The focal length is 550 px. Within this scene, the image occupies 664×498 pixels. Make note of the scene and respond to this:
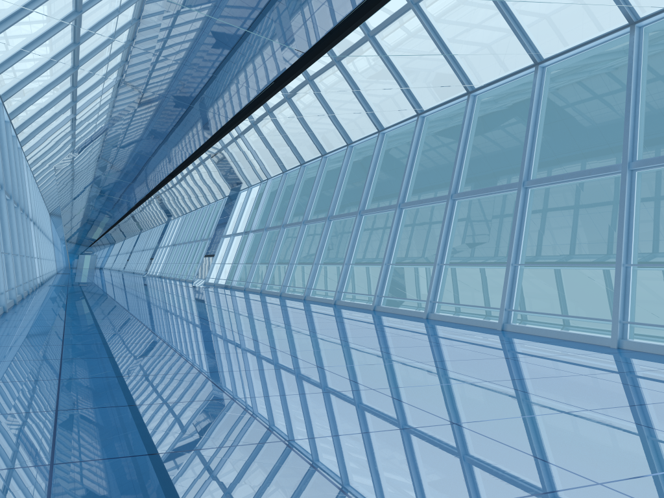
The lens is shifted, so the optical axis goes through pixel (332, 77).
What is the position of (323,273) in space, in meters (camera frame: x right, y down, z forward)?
(-0.54, 11.99, 33.58)

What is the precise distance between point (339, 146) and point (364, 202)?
9.23 feet

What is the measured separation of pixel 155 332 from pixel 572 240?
48.4m

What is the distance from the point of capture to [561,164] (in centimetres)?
5020

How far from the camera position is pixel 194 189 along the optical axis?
76.7ft

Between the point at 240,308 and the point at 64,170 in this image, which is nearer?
the point at 240,308

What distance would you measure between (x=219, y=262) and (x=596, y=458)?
21.7 m

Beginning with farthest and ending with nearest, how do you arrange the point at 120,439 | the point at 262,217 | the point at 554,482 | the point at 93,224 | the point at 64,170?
the point at 93,224, the point at 262,217, the point at 64,170, the point at 120,439, the point at 554,482

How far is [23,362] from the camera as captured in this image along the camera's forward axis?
4573 mm

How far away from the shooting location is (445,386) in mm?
4043

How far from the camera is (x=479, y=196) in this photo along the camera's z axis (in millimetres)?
10230

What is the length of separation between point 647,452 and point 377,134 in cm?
1292

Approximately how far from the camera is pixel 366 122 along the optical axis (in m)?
13.4

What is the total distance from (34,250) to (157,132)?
34.3ft

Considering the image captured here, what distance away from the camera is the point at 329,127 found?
13.3 metres

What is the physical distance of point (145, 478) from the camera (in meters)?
2.14

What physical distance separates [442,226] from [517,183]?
1.97 meters

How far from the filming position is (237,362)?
4.84 meters

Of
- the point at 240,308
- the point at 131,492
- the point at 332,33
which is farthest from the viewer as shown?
the point at 240,308

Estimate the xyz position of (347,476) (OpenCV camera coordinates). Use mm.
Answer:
(62, 1610, 2216)

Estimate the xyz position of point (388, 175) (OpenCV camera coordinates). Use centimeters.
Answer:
(419, 720, 4053)

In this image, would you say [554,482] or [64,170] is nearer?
[554,482]

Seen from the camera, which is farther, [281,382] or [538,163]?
[538,163]
